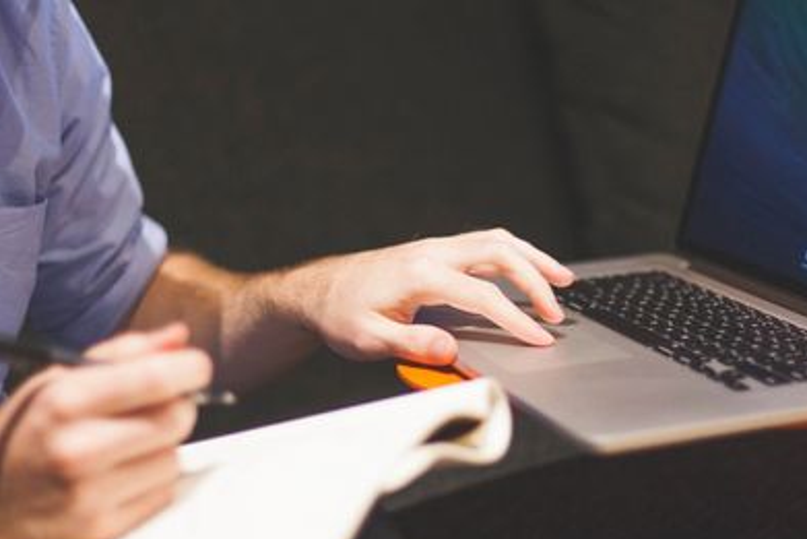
### Depth-wise, the laptop keyboard at column 711, row 333 or the black ballpoint pen at column 34, row 354: which comes first?
black ballpoint pen

### How far is the trackpad at column 517, row 350 from where the picture was taken (inches)?
46.4

